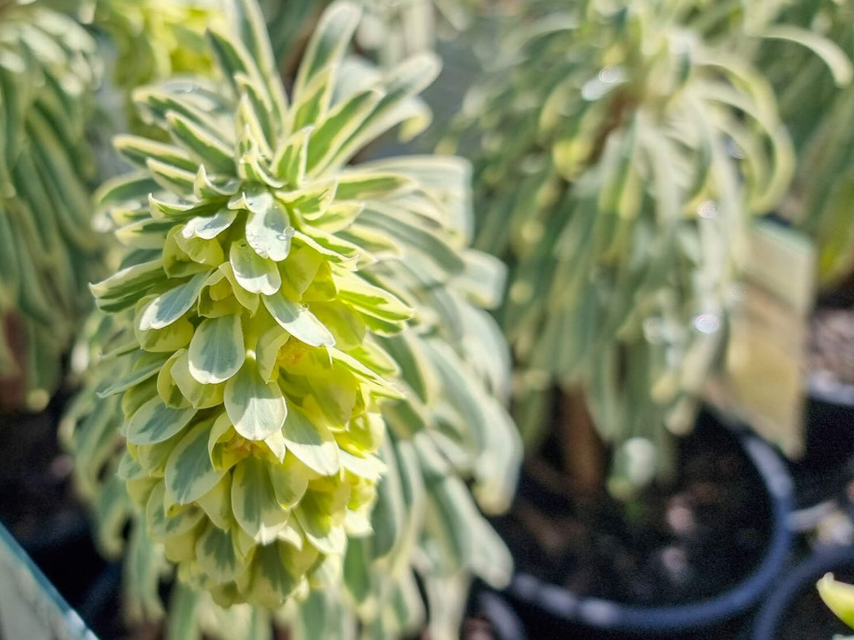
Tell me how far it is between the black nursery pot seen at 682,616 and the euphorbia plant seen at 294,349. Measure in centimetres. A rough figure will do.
32
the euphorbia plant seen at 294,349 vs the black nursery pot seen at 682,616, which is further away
black nursery pot
